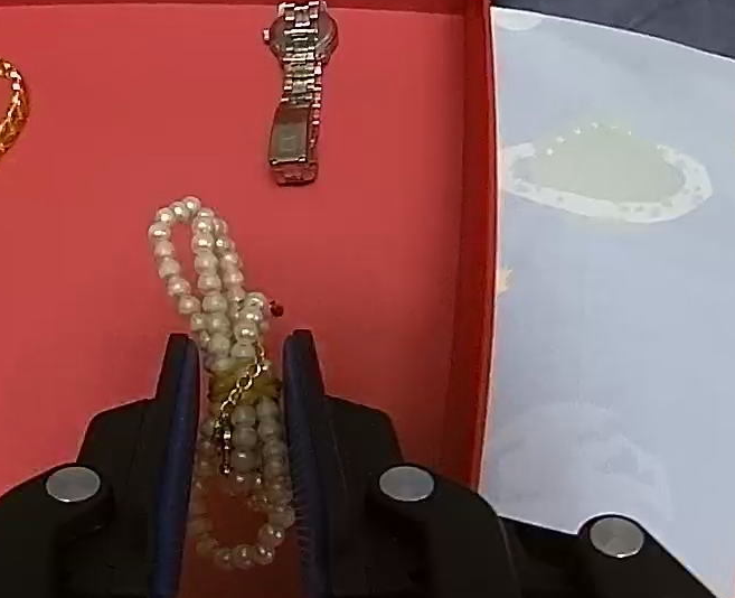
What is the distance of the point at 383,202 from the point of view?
0.648 feet

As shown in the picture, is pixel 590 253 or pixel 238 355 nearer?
pixel 238 355

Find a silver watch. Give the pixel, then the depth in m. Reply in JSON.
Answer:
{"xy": [300, 95], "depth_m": 0.209}

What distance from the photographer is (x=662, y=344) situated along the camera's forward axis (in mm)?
178

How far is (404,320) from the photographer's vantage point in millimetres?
180

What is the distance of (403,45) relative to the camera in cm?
22.5

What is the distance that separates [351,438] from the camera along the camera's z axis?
0.093 meters

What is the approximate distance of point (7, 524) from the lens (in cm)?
6.6

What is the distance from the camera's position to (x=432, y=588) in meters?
0.066

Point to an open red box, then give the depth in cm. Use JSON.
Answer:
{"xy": [482, 162], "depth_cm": 15.3}

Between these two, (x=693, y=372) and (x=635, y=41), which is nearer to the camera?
(x=693, y=372)

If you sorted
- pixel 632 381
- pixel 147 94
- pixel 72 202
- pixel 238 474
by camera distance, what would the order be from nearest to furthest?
pixel 238 474, pixel 632 381, pixel 72 202, pixel 147 94

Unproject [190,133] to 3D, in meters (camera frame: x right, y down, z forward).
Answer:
(-0.056, -0.052, 0.210)

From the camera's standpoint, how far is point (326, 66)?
221 millimetres

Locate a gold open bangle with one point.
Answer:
(12, 117)

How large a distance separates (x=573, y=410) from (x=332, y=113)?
0.381ft

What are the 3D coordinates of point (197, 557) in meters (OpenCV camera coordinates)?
(-0.038, 0.063, 0.153)

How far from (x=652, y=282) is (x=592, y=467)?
0.056m

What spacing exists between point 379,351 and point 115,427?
95 mm

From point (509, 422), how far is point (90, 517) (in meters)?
0.117

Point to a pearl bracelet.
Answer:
(204, 274)
